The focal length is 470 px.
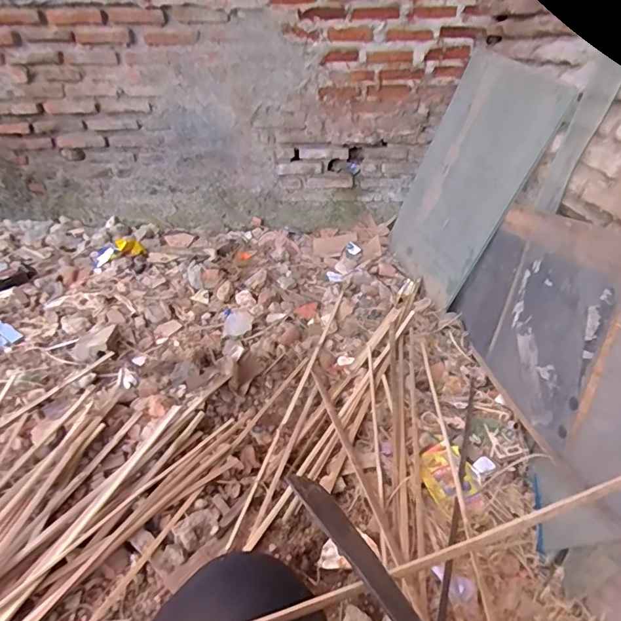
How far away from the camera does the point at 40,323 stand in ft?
4.952

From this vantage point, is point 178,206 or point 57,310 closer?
point 57,310

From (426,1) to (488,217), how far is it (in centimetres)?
92.0

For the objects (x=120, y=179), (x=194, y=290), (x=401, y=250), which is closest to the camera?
(x=194, y=290)

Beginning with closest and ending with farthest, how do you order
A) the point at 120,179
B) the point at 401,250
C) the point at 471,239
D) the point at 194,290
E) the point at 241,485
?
the point at 241,485 < the point at 471,239 < the point at 194,290 < the point at 401,250 < the point at 120,179

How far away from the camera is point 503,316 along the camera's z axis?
1188 millimetres

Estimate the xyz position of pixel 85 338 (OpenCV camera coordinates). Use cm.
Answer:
(-68.1, 8.4, 140.7)

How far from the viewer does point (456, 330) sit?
54.96 inches

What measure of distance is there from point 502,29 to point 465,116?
0.316 m

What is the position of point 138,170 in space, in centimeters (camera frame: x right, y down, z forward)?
(-76.6, -62.3, 207.0)

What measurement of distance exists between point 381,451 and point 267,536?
303 mm

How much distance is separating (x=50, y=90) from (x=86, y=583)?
1.921m

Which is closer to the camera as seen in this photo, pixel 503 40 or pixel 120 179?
pixel 503 40

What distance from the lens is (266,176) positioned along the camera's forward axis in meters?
2.030

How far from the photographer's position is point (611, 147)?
1.064 m

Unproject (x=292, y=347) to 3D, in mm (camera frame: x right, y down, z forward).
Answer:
(-55, 112, 1407)

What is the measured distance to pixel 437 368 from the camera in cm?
131.3

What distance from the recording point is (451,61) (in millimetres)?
1788

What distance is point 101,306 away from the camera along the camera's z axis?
1.574 m

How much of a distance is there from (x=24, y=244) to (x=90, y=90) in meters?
0.719

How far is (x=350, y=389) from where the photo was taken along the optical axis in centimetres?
123.6

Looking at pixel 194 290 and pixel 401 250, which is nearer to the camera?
pixel 194 290

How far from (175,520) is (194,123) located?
160.3 centimetres
